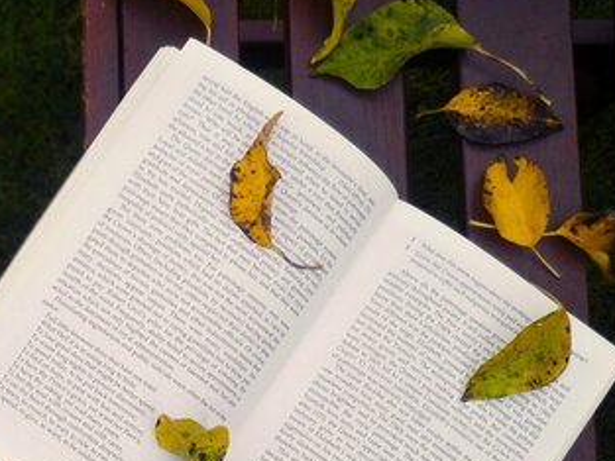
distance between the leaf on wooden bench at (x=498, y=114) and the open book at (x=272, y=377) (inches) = 5.9
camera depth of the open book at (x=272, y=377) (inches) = 28.3
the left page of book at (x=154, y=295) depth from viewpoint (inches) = 28.3
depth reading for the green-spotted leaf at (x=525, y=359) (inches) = 27.7
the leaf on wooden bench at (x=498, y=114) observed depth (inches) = 28.7
